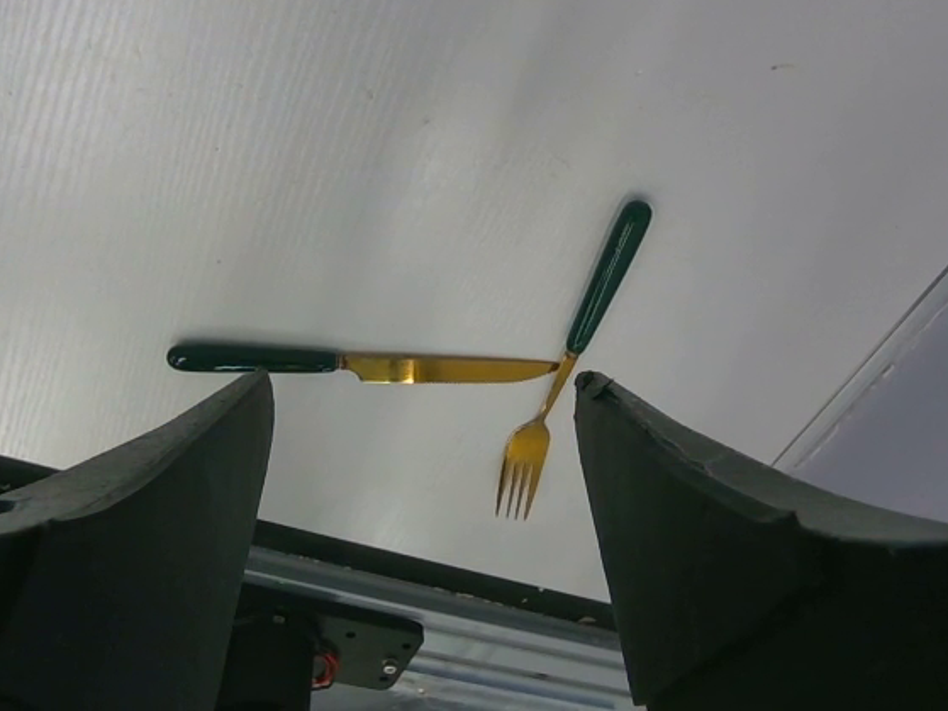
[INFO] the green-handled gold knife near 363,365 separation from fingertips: 19 cm
